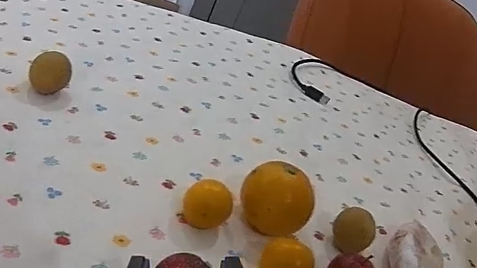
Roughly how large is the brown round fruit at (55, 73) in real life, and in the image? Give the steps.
True size ≈ 2.6 cm
Edges: (28, 73), (71, 73)
Size in the image = 71 - 28 = 43 px
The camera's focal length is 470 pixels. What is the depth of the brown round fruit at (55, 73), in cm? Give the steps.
Distance from the camera = focal length * true size / size in the image = 470 * 2.6 / 43 = 28.4 cm
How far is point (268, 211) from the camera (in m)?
0.228
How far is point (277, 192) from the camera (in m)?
0.228
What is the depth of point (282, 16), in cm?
167.4
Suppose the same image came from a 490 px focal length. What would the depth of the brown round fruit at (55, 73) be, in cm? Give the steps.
Distance from the camera = focal length * true size / size in the image = 490 * 2.6 / 43 = 29.6 cm
